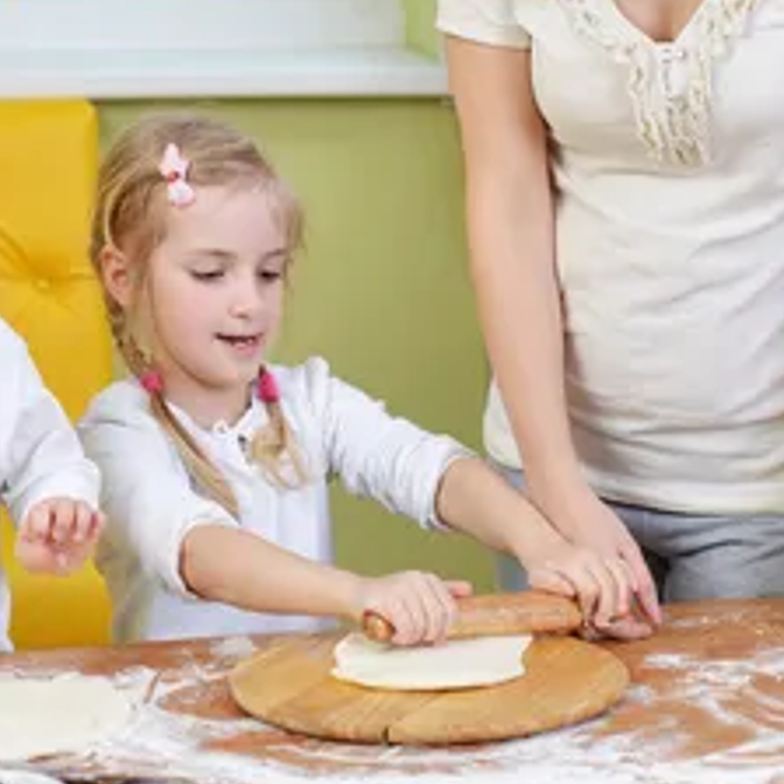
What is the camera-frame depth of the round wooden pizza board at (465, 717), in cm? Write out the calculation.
Edge pixels: (230, 694), (627, 689)
Physical span parallel to the image plane ~ 26.2 cm
Apparent span = sqrt((627 - 230)**2 + (694 - 689)**2) = 397 px
Focal length ~ 2700 px
Distance = focal length * physical span / apparent span = 2700 * 26.2 / 397 = 178.2 cm
